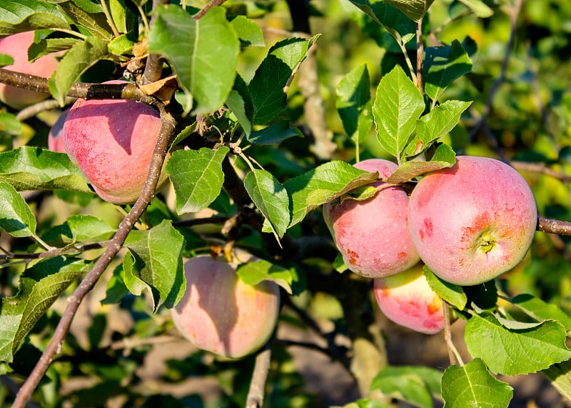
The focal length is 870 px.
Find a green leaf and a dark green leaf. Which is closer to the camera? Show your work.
Green leaf: at (198, 53), depth ≈ 45.0 cm
Dark green leaf: at (196, 177), depth ≈ 53.1 cm
Compare the depths: 45.0 < 53.1
Answer: green leaf
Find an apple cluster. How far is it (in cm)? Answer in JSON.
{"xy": [435, 233], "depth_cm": 55.3}
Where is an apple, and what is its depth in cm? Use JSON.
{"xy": [472, 220], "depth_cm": 54.4}
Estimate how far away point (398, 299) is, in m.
0.655
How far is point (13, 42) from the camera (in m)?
0.705
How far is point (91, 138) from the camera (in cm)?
56.8
